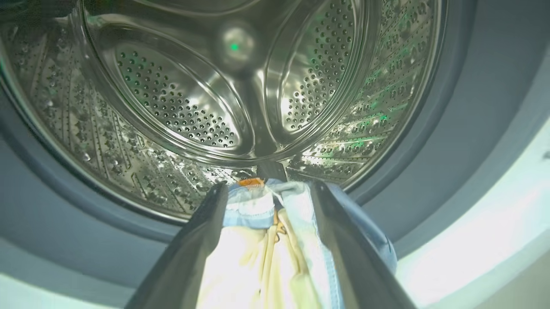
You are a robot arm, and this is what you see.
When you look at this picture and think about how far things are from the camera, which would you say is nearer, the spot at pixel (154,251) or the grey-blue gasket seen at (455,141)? grey-blue gasket seen at (455,141)
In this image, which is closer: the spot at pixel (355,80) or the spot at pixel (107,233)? spot at pixel (107,233)
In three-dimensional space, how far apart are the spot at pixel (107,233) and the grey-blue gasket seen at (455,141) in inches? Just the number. 10.5
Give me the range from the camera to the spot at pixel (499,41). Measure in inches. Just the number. 4.1
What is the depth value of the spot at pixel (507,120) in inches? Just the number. 4.3
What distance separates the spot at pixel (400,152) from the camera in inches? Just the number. 7.5
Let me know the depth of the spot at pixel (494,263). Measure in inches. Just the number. 6.5
